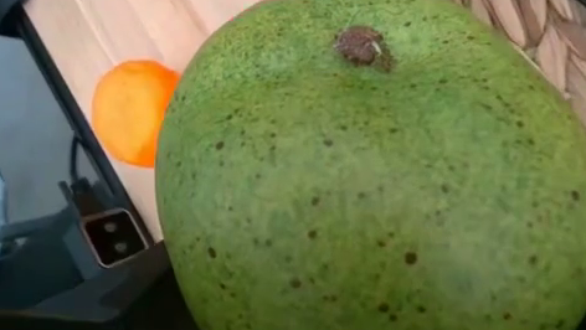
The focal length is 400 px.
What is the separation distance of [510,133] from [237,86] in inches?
1.63

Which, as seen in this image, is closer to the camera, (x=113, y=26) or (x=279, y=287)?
(x=279, y=287)

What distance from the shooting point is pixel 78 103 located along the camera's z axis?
14.28 inches

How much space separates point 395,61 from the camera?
0.201 ft

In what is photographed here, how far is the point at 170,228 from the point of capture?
6.7 centimetres

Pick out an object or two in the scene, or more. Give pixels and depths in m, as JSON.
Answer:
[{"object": "speckled green pear", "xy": [381, 180], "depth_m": 0.053}]

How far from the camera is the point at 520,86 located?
6.0 cm

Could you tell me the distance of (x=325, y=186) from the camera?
0.05 meters

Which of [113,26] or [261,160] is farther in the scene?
[113,26]

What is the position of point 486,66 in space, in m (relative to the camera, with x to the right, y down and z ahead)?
(0.030, -0.015, 0.060)

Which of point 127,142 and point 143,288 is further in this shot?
point 127,142

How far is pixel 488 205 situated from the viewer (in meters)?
0.05

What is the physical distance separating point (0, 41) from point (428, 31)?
18.48 inches

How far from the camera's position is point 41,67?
0.38 metres

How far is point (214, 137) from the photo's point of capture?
61 millimetres

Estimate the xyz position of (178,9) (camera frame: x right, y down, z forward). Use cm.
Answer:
(-8.7, -11.9, 30.6)

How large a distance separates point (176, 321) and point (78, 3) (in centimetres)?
36.1

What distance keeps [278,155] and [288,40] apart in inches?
0.87
